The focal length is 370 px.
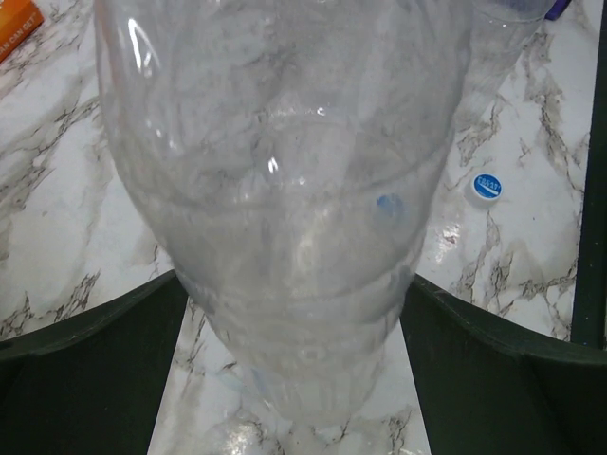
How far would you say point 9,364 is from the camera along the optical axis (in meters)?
0.062

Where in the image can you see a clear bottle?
(285, 238)

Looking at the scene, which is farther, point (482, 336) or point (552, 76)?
point (552, 76)

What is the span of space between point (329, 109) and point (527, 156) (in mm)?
200

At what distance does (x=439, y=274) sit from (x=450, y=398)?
0.229 m

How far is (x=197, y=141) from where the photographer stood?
13.76 inches

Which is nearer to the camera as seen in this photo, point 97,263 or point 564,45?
point 97,263

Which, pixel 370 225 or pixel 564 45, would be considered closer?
pixel 370 225

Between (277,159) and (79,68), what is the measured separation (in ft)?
0.829

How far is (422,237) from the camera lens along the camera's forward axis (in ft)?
1.068

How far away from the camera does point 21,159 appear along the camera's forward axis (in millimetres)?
351

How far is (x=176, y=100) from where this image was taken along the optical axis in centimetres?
36.5

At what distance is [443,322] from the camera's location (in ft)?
0.328

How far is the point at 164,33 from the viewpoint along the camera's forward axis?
0.386 meters

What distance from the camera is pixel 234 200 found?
0.324 m

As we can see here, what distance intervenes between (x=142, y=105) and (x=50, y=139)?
95 millimetres

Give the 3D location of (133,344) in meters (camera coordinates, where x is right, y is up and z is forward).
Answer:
(-0.049, -0.032, 0.105)

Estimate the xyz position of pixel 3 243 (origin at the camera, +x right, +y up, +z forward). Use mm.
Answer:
(-261, -10, 316)
